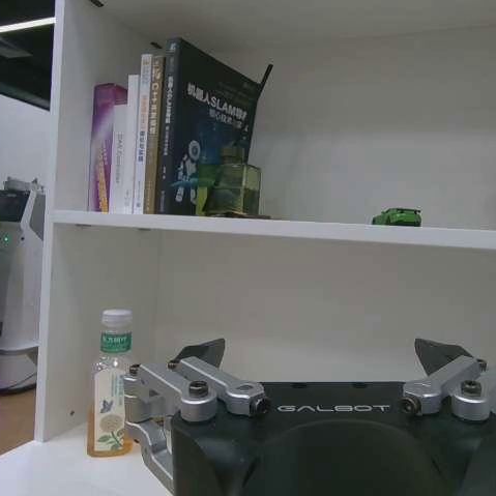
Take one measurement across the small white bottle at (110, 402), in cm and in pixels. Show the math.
Physical size ~ 20.5 cm
Edge pixels: (109, 456), (113, 310)
Size in pixels = sqrt((113 - 109)**2 + (456 - 310)**2) = 146 px
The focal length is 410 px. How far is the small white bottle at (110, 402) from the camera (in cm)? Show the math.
Depth = focal length * physical size / size in pixels = 410 * 20.5 / 146 = 57.6 cm
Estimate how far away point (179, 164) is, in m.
0.599
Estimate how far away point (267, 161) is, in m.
0.736
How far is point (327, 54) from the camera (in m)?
0.695
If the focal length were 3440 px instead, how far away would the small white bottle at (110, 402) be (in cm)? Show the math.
Depth = focal length * physical size / size in pixels = 3440 * 20.5 / 146 = 483.0 cm
